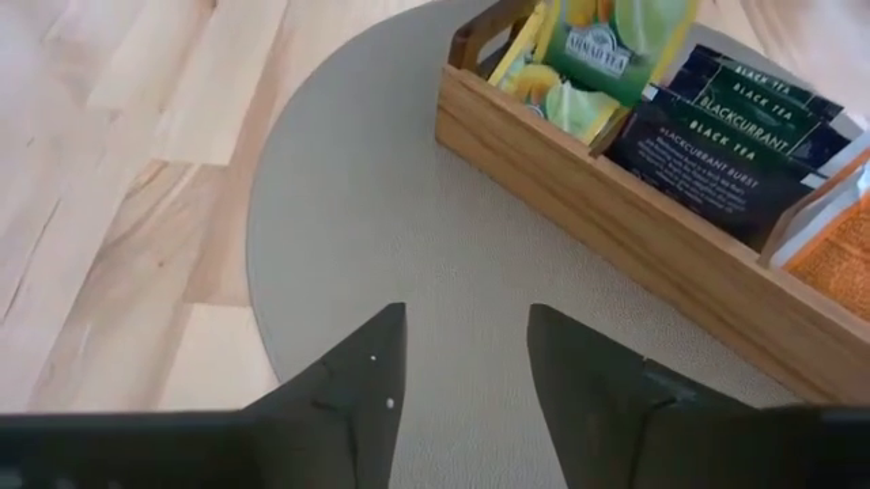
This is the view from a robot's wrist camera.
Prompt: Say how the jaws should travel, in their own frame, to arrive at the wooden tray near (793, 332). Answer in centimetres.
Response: 13.3 centimetres right, then 3.7 centimetres down, then 5.6 centimetres forward

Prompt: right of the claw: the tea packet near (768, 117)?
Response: yes

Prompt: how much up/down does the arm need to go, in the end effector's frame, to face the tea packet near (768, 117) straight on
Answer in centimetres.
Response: 4.3 centimetres up

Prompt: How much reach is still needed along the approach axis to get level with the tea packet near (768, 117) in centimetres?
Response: 9.2 centimetres

